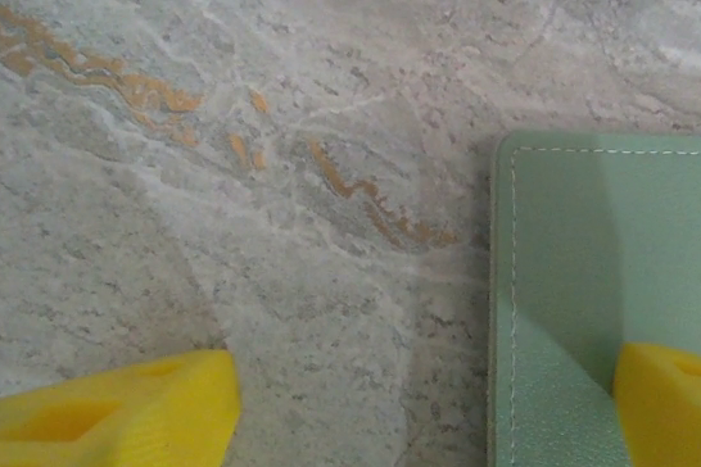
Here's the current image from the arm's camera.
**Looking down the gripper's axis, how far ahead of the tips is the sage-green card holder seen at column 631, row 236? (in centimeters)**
1.5 centimeters

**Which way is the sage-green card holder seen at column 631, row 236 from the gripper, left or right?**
Right

